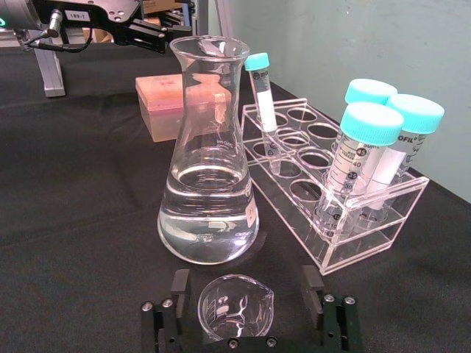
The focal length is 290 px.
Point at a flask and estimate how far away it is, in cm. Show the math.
Position in the image: (207, 184)
Opposite edges: (208, 35), (208, 265)
Apparent size = 265 − 35 = 230 px
Actual size ≈ 16.0 cm
Depth = focal length × actual size ÷ apparent size = 290 × 16.0 ÷ 230 = 20.2 cm
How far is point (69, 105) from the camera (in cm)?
41.8
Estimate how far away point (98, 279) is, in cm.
20.9
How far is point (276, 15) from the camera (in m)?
1.034
